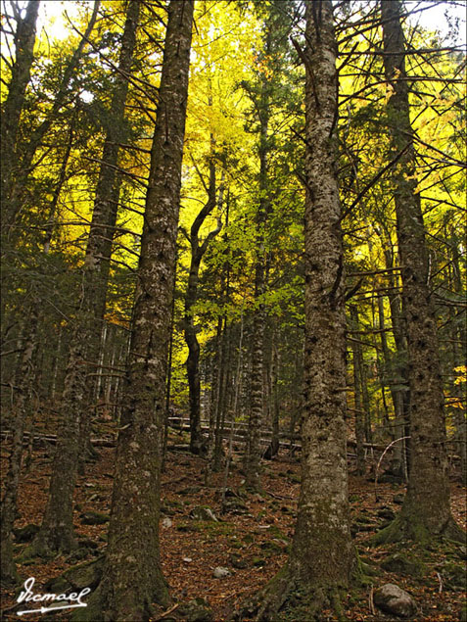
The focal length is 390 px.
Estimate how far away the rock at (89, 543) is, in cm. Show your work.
Opposite edges: (78, 542), (98, 545)
Actual size ≈ 35.7 cm
Size in the image = √((98 − 78)² + (545 − 542)²) = 20 px
Distance = focal length × actual size / size in the image = 390 × 35.7 / 20 = 696.2 cm
